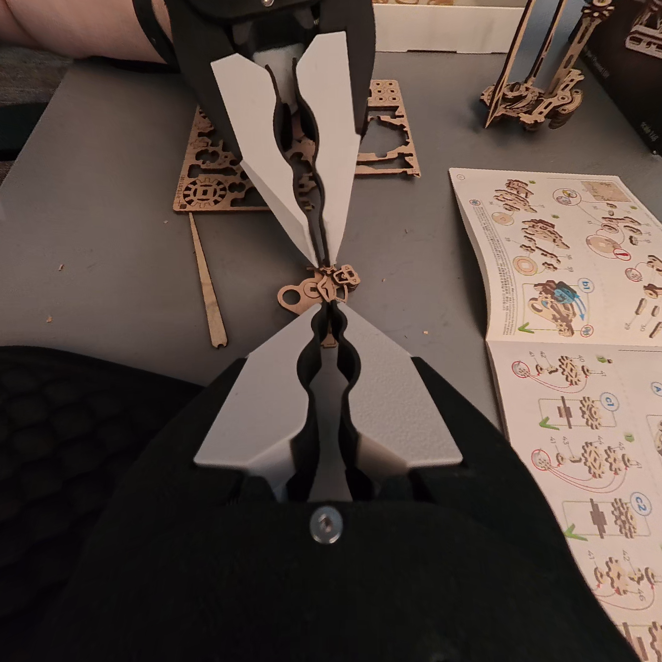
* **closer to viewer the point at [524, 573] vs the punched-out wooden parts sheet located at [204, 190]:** The point at [524, 573].
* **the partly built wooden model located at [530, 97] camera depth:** 9 inches.
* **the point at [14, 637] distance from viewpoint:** 4 inches.
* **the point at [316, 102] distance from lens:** 5 inches.
